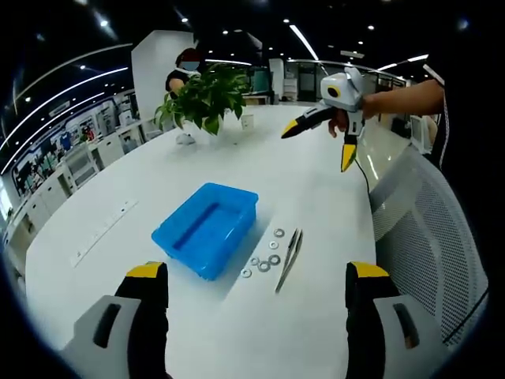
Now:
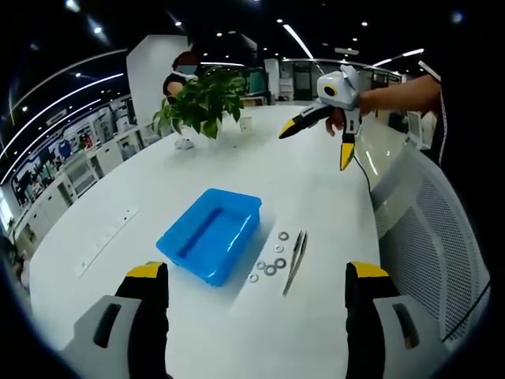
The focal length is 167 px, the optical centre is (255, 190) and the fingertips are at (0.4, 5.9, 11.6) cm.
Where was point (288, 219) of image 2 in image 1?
[285, 217]
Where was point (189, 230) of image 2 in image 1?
[185, 223]
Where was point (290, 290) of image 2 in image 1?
[283, 288]
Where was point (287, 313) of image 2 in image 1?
[282, 310]
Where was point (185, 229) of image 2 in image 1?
[181, 222]
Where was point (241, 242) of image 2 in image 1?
[236, 237]
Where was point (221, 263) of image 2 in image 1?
[215, 257]
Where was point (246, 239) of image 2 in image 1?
[241, 234]
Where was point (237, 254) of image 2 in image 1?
[231, 249]
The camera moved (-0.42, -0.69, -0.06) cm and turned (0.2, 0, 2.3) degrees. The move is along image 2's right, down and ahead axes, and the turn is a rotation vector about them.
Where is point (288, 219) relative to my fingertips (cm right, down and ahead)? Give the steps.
Match in image 1: (285, 217)
Lens distortion: small
Corrected for the turn = (285, 217) rotated by (-0.2, 0, -2.3) degrees = (286, 216)
Parallax in y = 216 - 219 = -3 px, too small to triangulate
Estimated depth ~ 31.9 cm
Right of the camera ~ 6.4 cm
Down from the camera ~ 5.8 cm
From the fingertips = (right, down, depth) - fingertips = (6.4, 5.8, 31.9) - (0.4, 5.9, 11.6) = (6.0, -0.1, 20.3) cm
Between the fingers? no
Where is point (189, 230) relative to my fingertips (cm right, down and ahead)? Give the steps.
Match in image 1: (185, 223)
Lens distortion: small
Corrected for the turn = (185, 223) rotated by (-0.2, 0, -2.3) degrees = (186, 226)
Parallax in y = 226 - 230 = -4 px, too small to triangulate
Estimated depth ~ 29.1 cm
Right of the camera ~ -12.4 cm
Down from the camera ~ 7.6 cm
From the fingertips = (right, down, depth) - fingertips = (-12.4, 7.6, 29.1) - (0.4, 5.9, 11.6) = (-12.8, 1.7, 17.5) cm
Between the fingers? no
